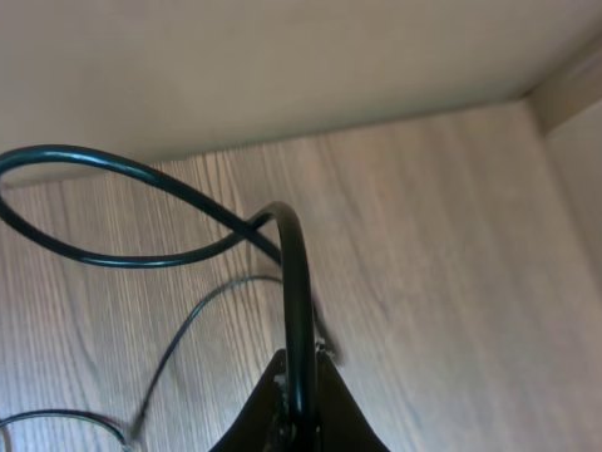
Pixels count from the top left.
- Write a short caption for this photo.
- Looping black cable above a wood-grain surface
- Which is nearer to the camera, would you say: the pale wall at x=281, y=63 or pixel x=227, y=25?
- Pixel x=227, y=25.
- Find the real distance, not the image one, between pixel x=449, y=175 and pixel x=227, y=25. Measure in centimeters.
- 31.3 centimeters.
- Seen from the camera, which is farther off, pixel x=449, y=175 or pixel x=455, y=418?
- Pixel x=449, y=175.
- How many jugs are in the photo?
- There are no jugs in the photo.
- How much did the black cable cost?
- Can't tell from the photo
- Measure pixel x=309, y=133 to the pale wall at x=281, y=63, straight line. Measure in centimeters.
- 13.8 centimeters.
